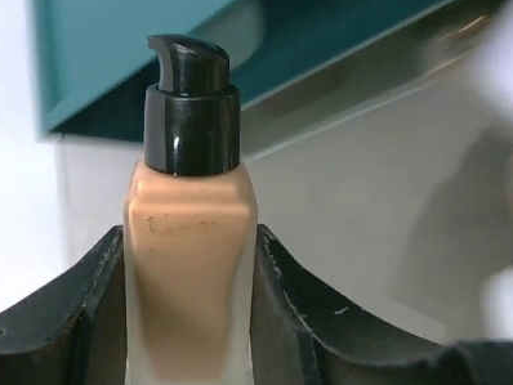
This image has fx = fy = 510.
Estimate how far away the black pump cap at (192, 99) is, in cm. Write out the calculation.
Physical size ≈ 3.1 cm
Endpoints: (190, 176), (194, 39)
Apparent size = √((194 - 190)² + (176 - 39)²) = 137 px
Distance = focal length · physical size / apparent size = 510 · 3.1 / 137 = 11.5 cm
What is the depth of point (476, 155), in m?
0.246
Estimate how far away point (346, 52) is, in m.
0.208
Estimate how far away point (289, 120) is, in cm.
32.3
